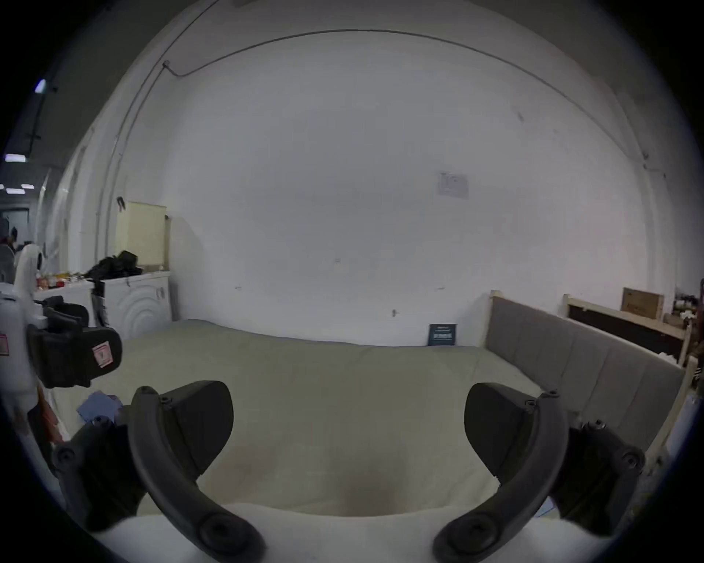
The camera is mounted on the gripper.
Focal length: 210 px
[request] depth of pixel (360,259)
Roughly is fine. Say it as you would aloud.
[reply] one hundred fifteen centimetres
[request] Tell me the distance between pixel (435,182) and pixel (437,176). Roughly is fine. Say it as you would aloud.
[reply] four centimetres
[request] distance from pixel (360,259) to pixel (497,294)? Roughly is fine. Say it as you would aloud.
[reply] eighty-four centimetres
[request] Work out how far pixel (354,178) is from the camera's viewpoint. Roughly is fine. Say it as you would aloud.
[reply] one hundred ten centimetres
